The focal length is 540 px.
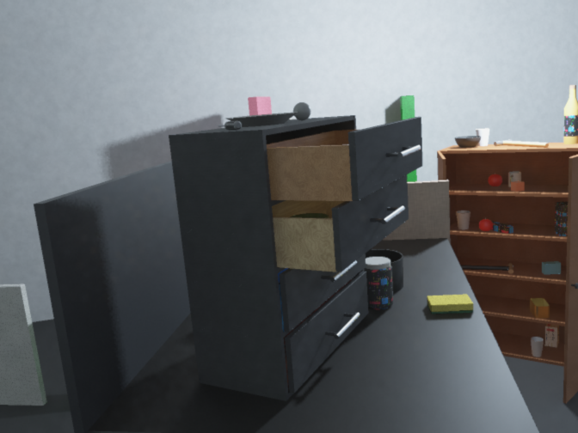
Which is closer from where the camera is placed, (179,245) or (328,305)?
(328,305)

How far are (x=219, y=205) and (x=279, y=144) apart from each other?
0.610 feet

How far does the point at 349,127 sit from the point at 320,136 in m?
0.108

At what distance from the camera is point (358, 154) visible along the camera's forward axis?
920mm

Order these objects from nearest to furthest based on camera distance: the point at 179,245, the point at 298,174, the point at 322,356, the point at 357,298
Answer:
the point at 298,174
the point at 322,356
the point at 357,298
the point at 179,245

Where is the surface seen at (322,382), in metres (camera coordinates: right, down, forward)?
(0.071, 0.347, 1.134)

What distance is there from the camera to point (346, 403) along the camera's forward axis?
3.446 feet

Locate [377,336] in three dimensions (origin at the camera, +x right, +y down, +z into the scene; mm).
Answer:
(216, 294, 1332)

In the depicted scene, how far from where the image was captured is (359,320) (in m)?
1.388

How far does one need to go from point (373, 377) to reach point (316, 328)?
0.155m

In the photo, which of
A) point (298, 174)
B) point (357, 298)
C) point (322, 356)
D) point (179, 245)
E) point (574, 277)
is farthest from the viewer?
point (574, 277)

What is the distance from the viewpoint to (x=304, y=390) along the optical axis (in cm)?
111.0

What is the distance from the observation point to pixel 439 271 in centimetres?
177.7

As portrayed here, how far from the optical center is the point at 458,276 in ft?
5.622

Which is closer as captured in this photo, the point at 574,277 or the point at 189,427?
the point at 189,427

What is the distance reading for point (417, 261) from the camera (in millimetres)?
1895

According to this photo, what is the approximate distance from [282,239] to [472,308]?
66.9 centimetres

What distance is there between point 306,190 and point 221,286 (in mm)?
277

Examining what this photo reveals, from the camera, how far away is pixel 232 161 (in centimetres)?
101.1

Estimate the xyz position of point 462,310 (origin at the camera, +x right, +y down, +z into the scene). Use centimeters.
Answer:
(45.5, 24.7, 142.9)

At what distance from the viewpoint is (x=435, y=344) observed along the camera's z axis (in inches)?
49.68

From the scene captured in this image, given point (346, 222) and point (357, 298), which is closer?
point (346, 222)

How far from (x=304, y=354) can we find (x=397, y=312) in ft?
1.454
